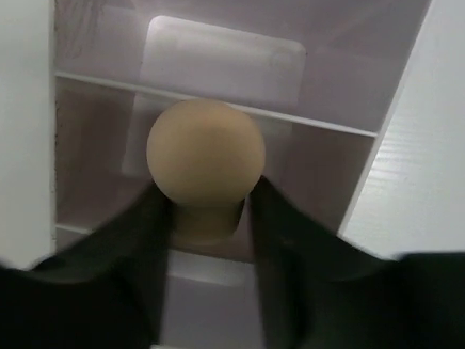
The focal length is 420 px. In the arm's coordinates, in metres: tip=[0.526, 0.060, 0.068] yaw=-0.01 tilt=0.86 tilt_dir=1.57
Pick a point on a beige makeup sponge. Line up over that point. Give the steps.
Beige makeup sponge: pixel (205, 145)
Spot straight below the gripper: (211, 184)
Offset right in the picture ≈ -0.001 m
Offset up in the picture ≈ 0.016 m
Picture right, in the arm's axes = (cos(yaw), sin(yaw)) = (cos(-0.01), sin(-0.01)) = (1.000, -0.010)
Picture up, in the arm's axes = (-sin(yaw), cos(yaw)) = (0.010, 1.000)
Move = offset right × picture right + offset up × picture up = -0.001 × (1.000, -0.010) + 0.016 × (0.010, 1.000) = (-0.001, 0.016) m
New position = tip + move = (0.526, 0.060) + (-0.001, 0.016) = (0.525, 0.076) m
Distance to move = √((-0.001)² + 0.016²) = 0.016 m
Lined up to begin with (within 0.02 m)? 0.016 < 0.02, so yes
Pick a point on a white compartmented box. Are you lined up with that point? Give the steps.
White compartmented box: pixel (179, 5)
Spot straight below the gripper: (211, 184)
Offset right in the picture ≈ -0.016 m
Offset up in the picture ≈ 0.080 m
Picture right, in the arm's axes = (cos(yaw), sin(yaw)) = (cos(-0.01), sin(-0.01)) = (1.000, -0.010)
Picture up, in the arm's axes = (-sin(yaw), cos(yaw)) = (0.010, 1.000)
Move = offset right × picture right + offset up × picture up = -0.016 × (1.000, -0.010) + 0.080 × (0.010, 1.000) = (-0.015, 0.080) m
New position = tip + move = (0.526, 0.060) + (-0.015, 0.080) = (0.511, 0.140) m
Distance to move = √((-0.015)² + 0.080²) = 0.081 m
Lined up (within 0.02 m)? 0.081 ≥ 0.02, so no
